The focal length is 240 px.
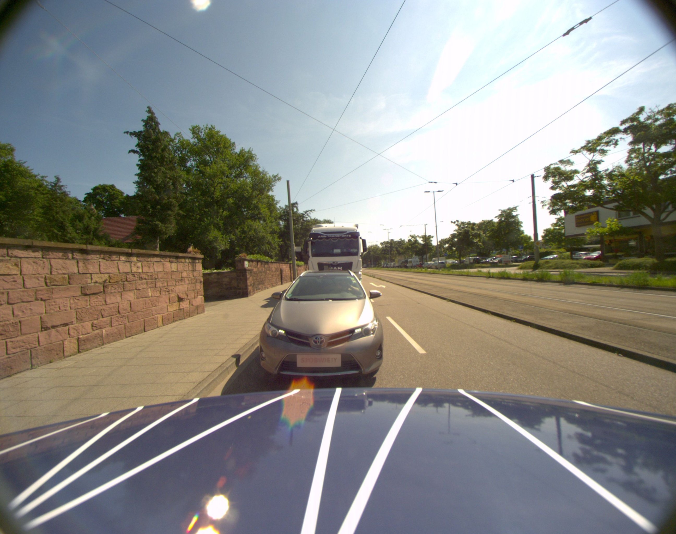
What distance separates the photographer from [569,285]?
11.5 m

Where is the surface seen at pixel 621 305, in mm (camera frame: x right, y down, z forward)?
(8552, 1080, 7208)

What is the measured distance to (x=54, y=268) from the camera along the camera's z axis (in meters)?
3.95

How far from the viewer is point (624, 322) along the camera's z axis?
544 cm

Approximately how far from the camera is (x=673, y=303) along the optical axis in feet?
23.0

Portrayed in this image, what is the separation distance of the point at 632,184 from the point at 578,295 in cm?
1278

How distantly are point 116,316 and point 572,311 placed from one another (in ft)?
37.8

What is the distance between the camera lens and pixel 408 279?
2363 centimetres

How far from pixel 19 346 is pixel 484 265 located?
49.9 metres

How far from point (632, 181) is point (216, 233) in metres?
32.1

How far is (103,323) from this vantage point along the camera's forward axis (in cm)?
467

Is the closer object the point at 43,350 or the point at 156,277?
the point at 43,350

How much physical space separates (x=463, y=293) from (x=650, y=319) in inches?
244

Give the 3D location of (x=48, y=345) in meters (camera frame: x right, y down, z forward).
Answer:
(-4.66, 1.20, 3.80)

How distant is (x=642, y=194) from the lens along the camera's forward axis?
52.6ft

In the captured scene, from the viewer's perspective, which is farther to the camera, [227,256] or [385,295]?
[227,256]

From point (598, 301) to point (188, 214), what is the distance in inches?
1291

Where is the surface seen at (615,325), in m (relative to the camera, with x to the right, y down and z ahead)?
(6.26, 1.27, 5.37)

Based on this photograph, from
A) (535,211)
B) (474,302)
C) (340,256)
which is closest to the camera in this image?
(474,302)

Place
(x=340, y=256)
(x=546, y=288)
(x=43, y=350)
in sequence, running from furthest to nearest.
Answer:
(x=546, y=288)
(x=340, y=256)
(x=43, y=350)

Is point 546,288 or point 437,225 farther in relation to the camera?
point 437,225

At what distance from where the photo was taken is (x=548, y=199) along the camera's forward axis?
68.1 ft

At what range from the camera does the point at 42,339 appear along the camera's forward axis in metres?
3.70
